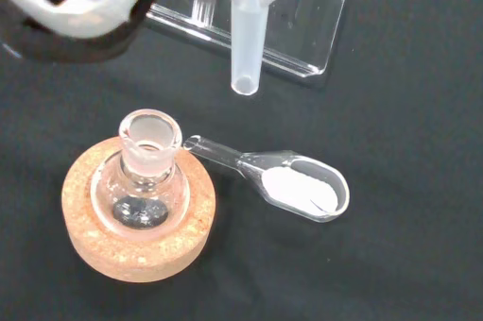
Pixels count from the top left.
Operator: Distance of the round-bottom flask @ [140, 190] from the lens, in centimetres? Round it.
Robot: 28 centimetres
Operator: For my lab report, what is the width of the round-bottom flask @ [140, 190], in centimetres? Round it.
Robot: 5 centimetres
